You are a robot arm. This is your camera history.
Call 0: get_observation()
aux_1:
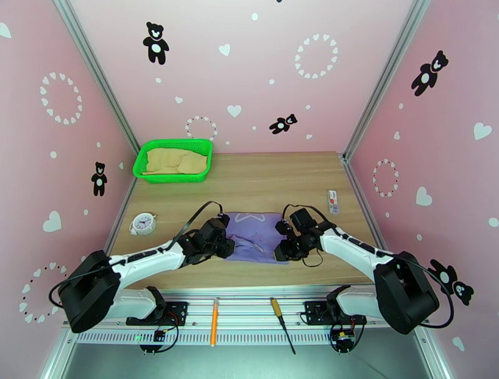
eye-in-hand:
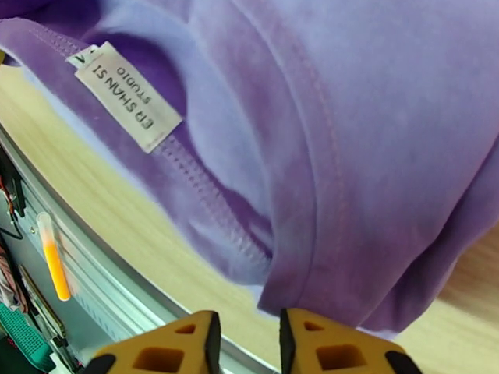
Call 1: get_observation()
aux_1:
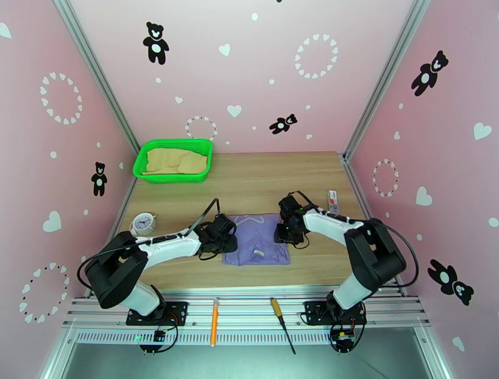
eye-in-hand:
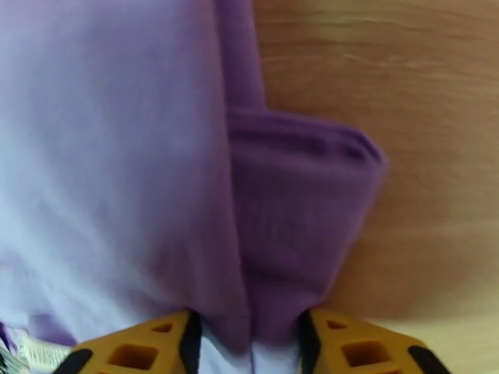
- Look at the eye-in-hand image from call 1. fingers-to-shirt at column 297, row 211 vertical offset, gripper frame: up: 4.1 centimeters
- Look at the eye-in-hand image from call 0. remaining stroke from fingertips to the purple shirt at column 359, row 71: 1.3 centimeters
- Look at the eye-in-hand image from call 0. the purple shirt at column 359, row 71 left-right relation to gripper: right
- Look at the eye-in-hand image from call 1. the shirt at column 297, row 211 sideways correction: right: 0.9 centimeters
